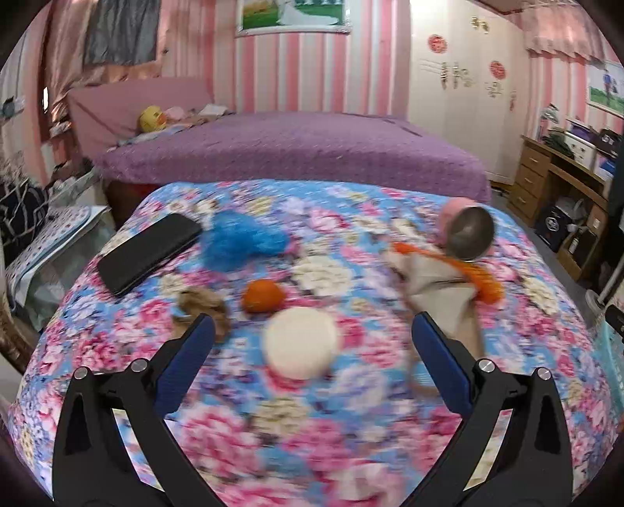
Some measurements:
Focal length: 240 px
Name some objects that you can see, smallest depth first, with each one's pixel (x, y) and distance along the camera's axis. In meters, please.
white round lid: [299, 343], 0.167 m
beige cloth: [432, 286], 0.203 m
orange fruit: [260, 295], 0.204 m
black rectangular case: [124, 268], 0.218 m
blue plastic bag: [233, 238], 0.226 m
pink metal cup: [454, 206], 0.259 m
purple bed: [390, 152], 0.860 m
yellow plush toy: [153, 118], 1.287 m

